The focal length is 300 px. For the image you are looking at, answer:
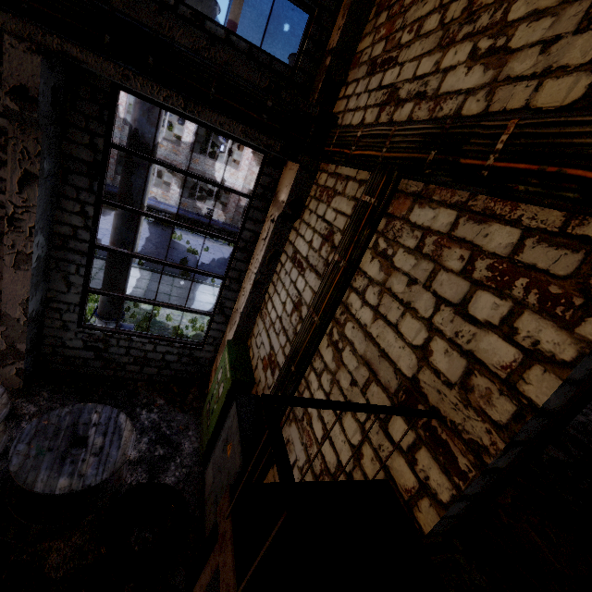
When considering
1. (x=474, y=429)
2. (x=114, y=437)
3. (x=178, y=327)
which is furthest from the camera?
(x=178, y=327)

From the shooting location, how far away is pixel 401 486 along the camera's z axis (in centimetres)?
245

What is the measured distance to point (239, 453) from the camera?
14.9 ft

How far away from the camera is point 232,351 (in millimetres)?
6473

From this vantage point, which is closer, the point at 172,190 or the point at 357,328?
the point at 357,328

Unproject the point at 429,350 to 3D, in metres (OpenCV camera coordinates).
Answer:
(1.13, 0.46, 2.51)

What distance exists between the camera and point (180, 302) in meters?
13.2

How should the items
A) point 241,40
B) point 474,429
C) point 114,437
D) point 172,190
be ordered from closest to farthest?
point 474,429 → point 114,437 → point 241,40 → point 172,190

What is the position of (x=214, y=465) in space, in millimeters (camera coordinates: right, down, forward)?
(-1546, 3205, 5590)

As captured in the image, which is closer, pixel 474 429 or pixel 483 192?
pixel 474 429

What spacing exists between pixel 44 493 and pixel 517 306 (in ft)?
18.9

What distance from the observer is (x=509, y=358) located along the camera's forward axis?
195cm

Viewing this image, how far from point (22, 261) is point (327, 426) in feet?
19.3

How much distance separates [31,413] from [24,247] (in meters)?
3.44

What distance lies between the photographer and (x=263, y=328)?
6.46 meters

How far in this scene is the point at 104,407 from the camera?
529 centimetres

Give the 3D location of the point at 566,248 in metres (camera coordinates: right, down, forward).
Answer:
(1.65, -0.29, 1.80)

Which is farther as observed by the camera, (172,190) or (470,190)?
(172,190)

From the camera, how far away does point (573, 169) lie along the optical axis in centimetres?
179

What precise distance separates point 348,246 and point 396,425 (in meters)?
2.23

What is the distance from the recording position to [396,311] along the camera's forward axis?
2.97 metres

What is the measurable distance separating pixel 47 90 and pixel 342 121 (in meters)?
4.56

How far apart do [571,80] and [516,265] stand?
1290 millimetres
